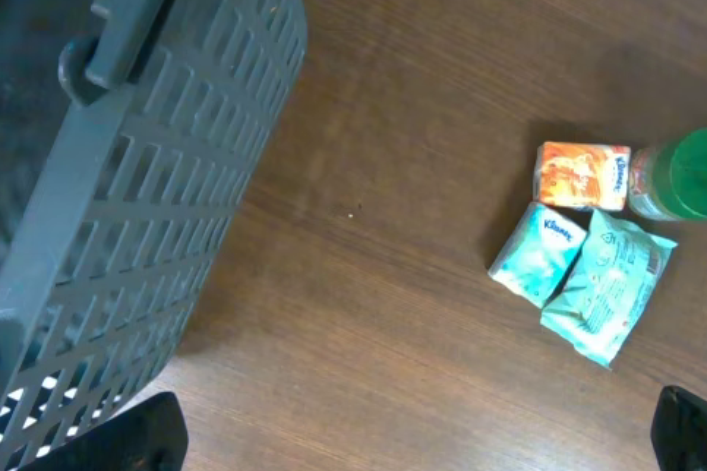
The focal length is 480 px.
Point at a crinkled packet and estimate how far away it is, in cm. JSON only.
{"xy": [592, 313], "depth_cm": 38.4}
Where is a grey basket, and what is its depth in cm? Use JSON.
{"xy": [88, 303], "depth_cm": 21.4}
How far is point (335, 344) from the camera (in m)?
0.420
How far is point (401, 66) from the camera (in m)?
0.414
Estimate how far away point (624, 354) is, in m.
0.427
